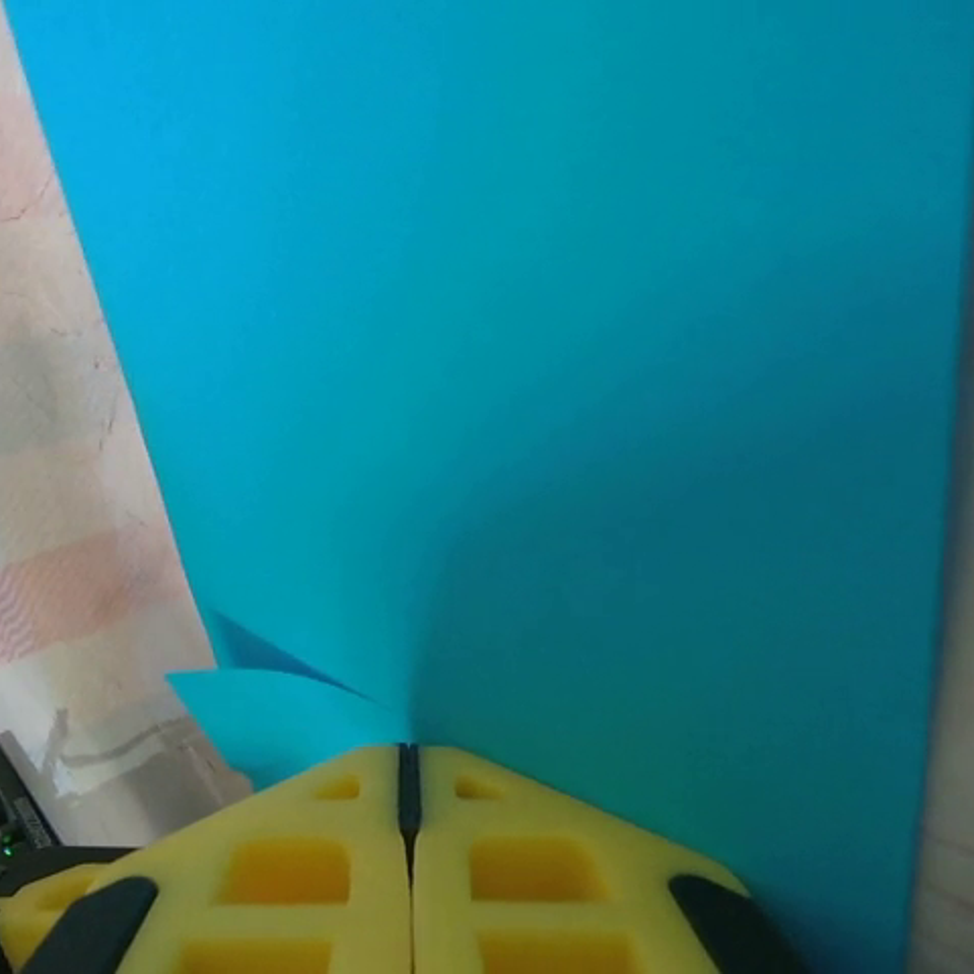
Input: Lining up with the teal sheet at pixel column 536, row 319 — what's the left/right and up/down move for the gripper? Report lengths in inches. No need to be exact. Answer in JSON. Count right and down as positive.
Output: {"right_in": 0, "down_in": -2}
